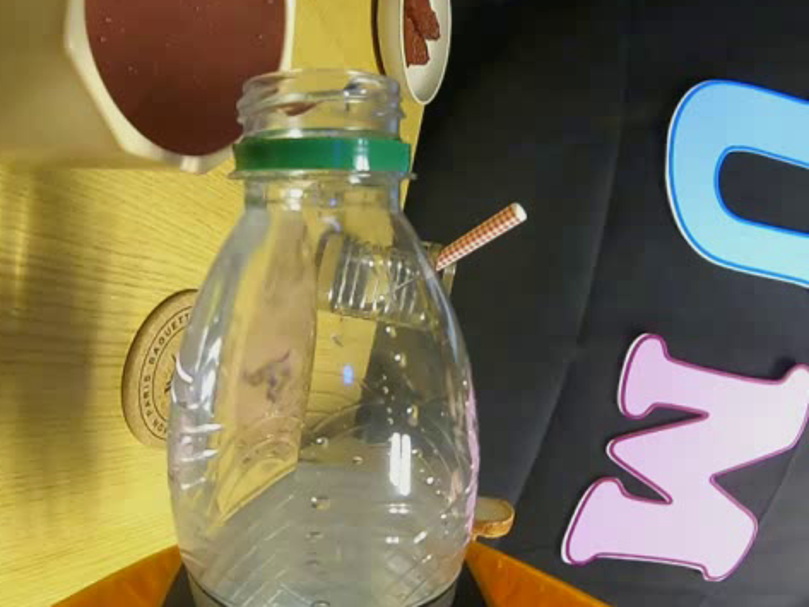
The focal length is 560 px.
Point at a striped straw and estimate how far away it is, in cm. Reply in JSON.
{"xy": [483, 235], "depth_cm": 34.7}
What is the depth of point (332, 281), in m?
0.091
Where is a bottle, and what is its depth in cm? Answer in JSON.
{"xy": [325, 431], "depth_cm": 9.2}
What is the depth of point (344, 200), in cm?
9.3
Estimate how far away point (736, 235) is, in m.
0.556
